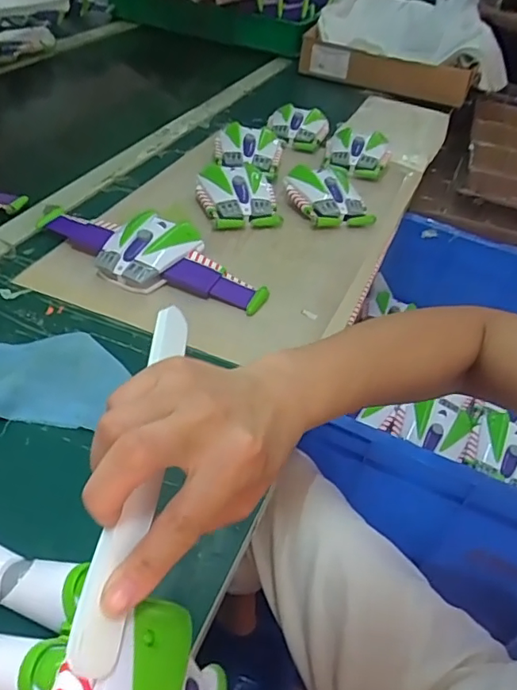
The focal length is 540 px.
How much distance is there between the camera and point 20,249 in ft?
2.067

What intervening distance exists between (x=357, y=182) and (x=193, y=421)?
2.263ft

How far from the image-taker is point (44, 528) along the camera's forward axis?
1.351 feet

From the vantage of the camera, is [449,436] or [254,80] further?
[254,80]

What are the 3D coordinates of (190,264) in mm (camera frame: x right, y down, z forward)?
(-75, -89, 602)

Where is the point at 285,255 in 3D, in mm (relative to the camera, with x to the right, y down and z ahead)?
(33, -109, 662)

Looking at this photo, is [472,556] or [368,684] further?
[472,556]

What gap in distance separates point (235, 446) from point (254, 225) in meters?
0.524

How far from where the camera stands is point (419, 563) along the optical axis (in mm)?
631

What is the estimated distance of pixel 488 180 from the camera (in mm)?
1037

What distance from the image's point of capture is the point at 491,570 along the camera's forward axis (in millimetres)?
607

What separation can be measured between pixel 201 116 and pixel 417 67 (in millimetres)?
544

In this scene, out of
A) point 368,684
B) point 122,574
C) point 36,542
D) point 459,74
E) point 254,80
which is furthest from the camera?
point 459,74

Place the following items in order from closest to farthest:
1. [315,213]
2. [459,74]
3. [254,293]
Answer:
1. [254,293]
2. [315,213]
3. [459,74]

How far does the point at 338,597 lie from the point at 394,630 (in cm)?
5.7

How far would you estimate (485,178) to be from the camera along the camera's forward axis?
40.68 inches

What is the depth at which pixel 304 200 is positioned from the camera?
2.399 ft

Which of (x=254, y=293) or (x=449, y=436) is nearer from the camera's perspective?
(x=254, y=293)

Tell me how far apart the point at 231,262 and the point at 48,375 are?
0.243 metres

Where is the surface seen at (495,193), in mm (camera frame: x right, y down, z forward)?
(449, -287, 1026)

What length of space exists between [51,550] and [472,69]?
1282mm

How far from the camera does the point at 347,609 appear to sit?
492 mm

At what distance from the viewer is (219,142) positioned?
0.832 meters
